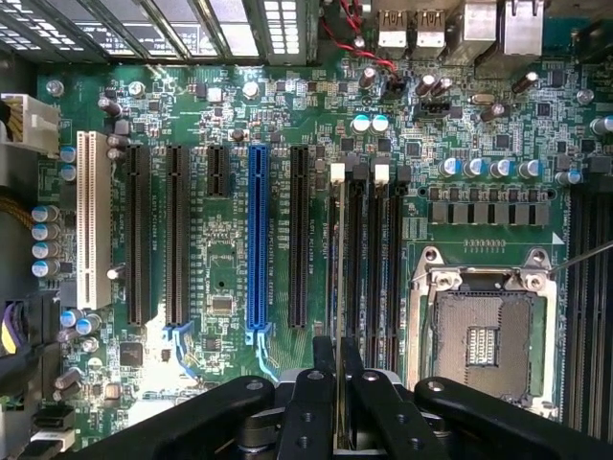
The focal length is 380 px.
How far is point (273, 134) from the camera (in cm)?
19.2
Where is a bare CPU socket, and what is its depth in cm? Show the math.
Pixel: (479, 335)
Edges: (437, 343), (528, 346)
Apparent size = √((528 - 437)² + (346 - 343)²) = 91 px
Actual size ≈ 4.7 cm
Depth = focal length · actual size / apparent size = 380 · 4.7 / 91 = 19.6 cm
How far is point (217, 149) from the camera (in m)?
0.185
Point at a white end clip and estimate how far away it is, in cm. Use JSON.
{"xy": [337, 172], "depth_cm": 17.5}
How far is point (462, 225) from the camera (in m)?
0.193
